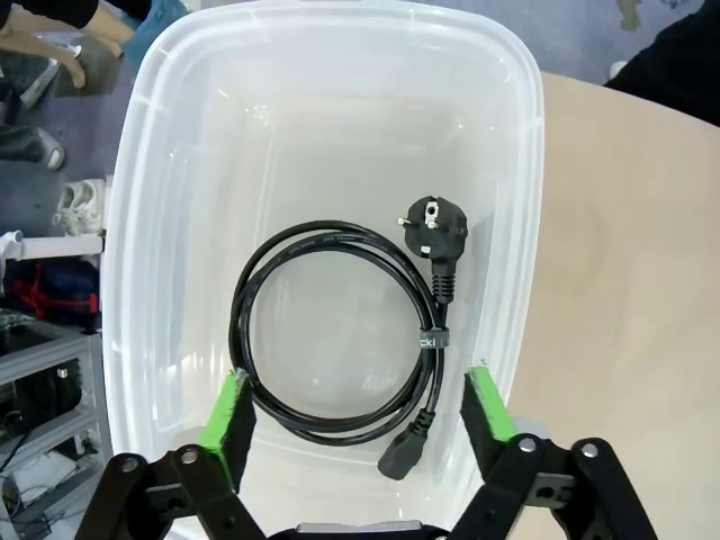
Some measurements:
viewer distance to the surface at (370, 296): 29.2cm
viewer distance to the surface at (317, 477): 31.4cm
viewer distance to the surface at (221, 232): 29.3cm
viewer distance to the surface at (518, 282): 17.6cm
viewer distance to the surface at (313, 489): 31.6cm
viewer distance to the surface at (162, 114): 20.2cm
